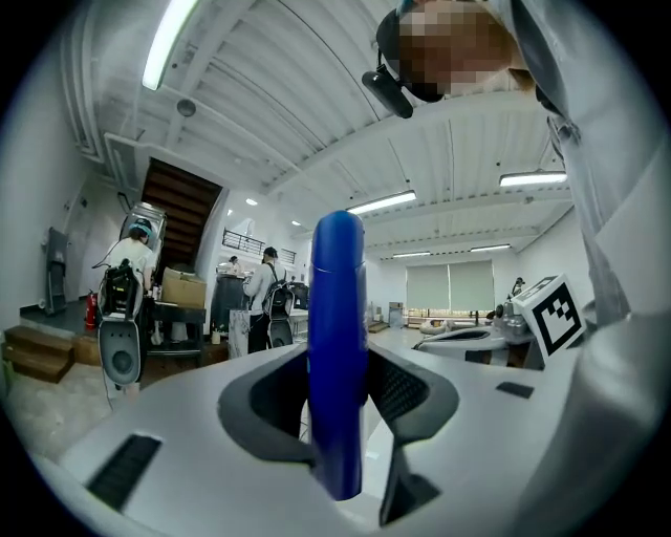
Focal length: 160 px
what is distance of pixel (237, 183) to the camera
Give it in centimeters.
About 202.8 cm.

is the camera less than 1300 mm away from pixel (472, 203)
no

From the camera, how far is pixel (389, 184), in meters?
Its depth is about 2.316 m.

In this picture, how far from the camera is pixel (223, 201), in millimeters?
Pixel (223, 201) sits about 2149 mm away.

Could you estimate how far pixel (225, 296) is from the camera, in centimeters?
Approximately 211.5 cm.

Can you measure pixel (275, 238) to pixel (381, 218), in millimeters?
Somewhere around 2210 mm.

